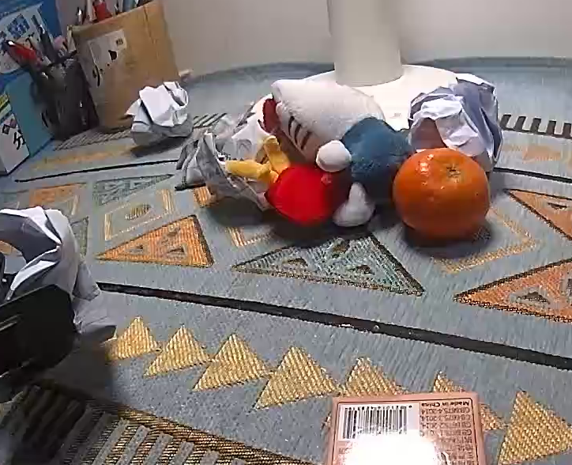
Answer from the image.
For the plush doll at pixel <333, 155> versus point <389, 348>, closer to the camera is point <389, 348>.
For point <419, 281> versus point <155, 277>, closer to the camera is point <419, 281>.
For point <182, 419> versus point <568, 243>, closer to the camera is point <182, 419>.
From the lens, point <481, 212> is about 19.1 cm away.
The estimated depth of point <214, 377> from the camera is 17.0 cm.
